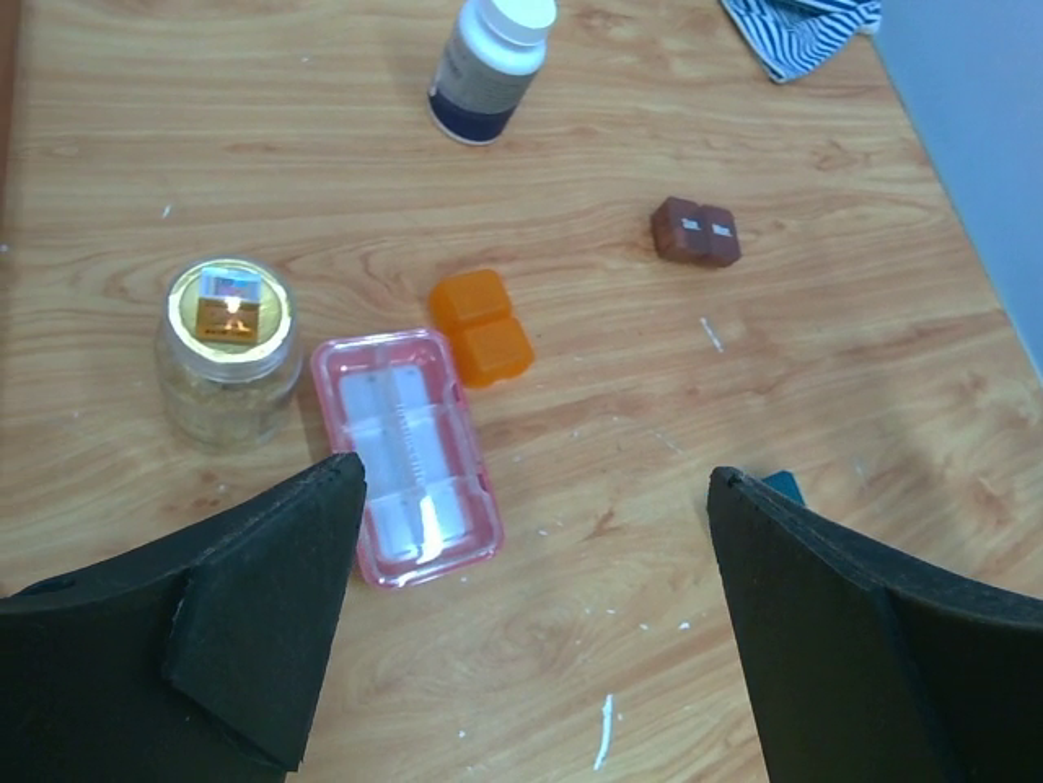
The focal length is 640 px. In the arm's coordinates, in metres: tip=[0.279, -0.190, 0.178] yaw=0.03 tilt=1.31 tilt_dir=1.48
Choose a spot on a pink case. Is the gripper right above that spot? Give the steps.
Pink case: at (388, 390)
Going straight down, the gripper lands at: (386, 566)
Offset right in the image ~ -0.009 m
Offset up in the image ~ 0.079 m
Image right, in the arm's axes = (cos(yaw), sin(yaw)) = (cos(0.03), sin(0.03)) = (1.000, 0.030)
Image up, in the arm's axes = (-sin(yaw), cos(yaw)) = (-0.030, 1.000)
Move = offset right * image right + offset up * image up = -0.009 * (1.000, 0.030) + 0.079 * (-0.030, 1.000) = (-0.011, 0.079) m
Target = tip + move = (0.279, -0.190) + (-0.011, 0.079) = (0.268, -0.111) m
Distance to move = sqrt((-0.011)**2 + 0.079**2) = 0.080 m
Lined up (within 0.02 m)? 0.080 >= 0.02, so no
